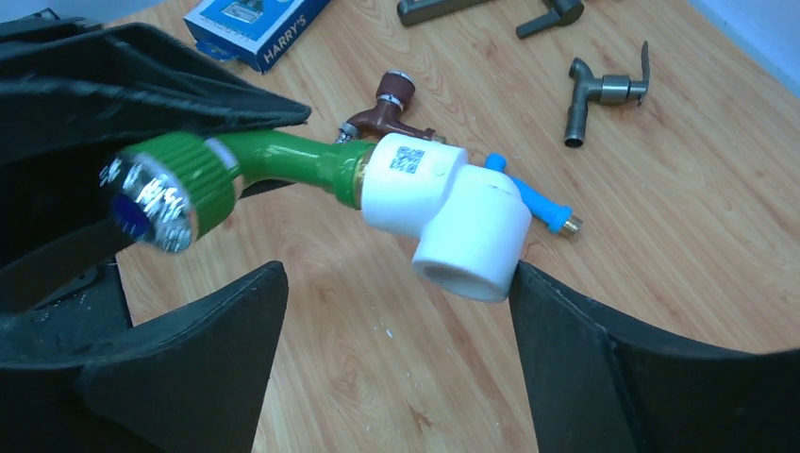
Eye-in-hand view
If a lamp at the camera lit two equally pale objects, which would get more light, the brown faucet at [387, 105] or the white elbow fitting? -> The white elbow fitting
Compared with the dark grey faucet at [604, 90], which side edge of the frame is the white elbow fitting closer to, left or right? -> Left
If the true camera distance of the brown faucet at [387, 105] were mistakenly recorded as the distance of the white elbow fitting, would the recorded value for the white elbow fitting be too low or too high? -> Too high
Counting sideways only, which of the white elbow fitting or the dark grey faucet at [604, 90] sits farther from the left side of the frame? -> The dark grey faucet
Plotting raw top-origin pixel (x, y) centers on a standard y-up chart, which point sits nearer the chart's top, the dark grey faucet at [604, 90] or the white elbow fitting? -> The white elbow fitting
